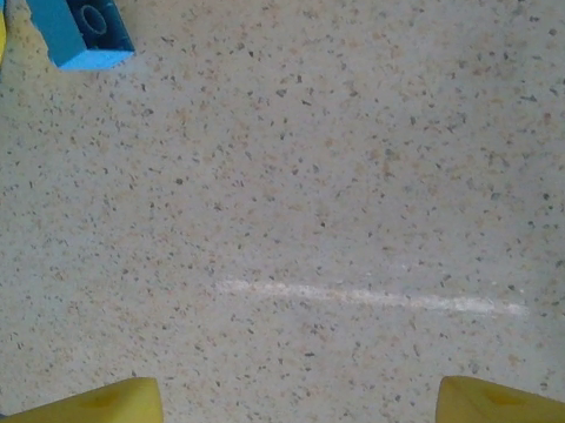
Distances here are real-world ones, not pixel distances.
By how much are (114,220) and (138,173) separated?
0.113ft

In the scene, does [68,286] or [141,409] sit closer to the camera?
[141,409]

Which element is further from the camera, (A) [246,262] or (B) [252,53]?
(A) [246,262]

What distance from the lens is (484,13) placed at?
6.50 inches

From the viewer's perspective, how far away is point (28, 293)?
30.4 cm

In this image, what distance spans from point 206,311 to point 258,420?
7.2 centimetres

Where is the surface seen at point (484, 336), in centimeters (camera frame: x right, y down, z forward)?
(8.9, 5.5, 19.8)

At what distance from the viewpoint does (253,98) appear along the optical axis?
207 millimetres

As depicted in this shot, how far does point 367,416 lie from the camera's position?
0.233 metres

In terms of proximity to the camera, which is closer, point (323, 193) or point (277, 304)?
point (323, 193)

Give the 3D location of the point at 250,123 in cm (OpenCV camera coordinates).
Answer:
(-1.5, -4.0, 21.1)

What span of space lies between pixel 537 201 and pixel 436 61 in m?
0.067

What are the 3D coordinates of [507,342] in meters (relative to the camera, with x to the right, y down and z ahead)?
(0.098, 0.057, 0.195)

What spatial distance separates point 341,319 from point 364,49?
0.402ft

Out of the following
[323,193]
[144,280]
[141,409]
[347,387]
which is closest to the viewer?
[141,409]

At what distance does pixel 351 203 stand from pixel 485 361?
0.093m

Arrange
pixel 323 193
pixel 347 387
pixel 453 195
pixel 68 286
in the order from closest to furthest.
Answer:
pixel 453 195 → pixel 323 193 → pixel 347 387 → pixel 68 286

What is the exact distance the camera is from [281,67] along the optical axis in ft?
0.650

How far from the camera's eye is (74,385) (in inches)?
12.45

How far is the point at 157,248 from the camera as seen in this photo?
0.253 m

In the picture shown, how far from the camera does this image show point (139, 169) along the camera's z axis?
24.2cm

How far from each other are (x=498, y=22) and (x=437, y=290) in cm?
10.9

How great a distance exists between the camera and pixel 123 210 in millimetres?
254
